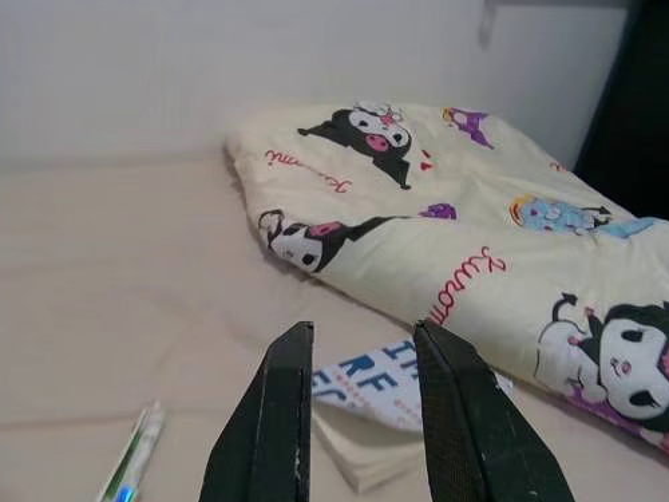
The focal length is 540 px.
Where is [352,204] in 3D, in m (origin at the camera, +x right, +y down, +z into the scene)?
(0.028, -0.071, 0.840)

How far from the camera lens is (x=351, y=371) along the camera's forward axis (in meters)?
0.603

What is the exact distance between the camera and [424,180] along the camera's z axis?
94.3 centimetres

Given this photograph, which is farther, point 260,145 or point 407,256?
point 260,145

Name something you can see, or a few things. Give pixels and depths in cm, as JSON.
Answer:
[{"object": "tube", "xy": [121, 478], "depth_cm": 46.5}, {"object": "book", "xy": [398, 392], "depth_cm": 57.2}]

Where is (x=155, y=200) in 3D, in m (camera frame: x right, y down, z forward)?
(-0.292, -0.083, 0.885)

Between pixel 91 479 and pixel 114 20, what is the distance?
72.0 centimetres

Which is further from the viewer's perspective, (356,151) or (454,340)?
(356,151)

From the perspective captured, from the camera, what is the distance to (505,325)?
1.991 feet

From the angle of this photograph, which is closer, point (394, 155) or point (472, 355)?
point (472, 355)

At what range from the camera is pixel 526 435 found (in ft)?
0.244

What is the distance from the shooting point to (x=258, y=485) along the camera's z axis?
0.220 feet

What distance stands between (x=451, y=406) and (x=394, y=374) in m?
0.534

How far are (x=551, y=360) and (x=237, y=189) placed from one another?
580mm

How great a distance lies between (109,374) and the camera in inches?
22.30

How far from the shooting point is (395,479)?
0.507 m

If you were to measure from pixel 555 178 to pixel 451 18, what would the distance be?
0.375 metres

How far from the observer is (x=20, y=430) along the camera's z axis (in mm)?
494
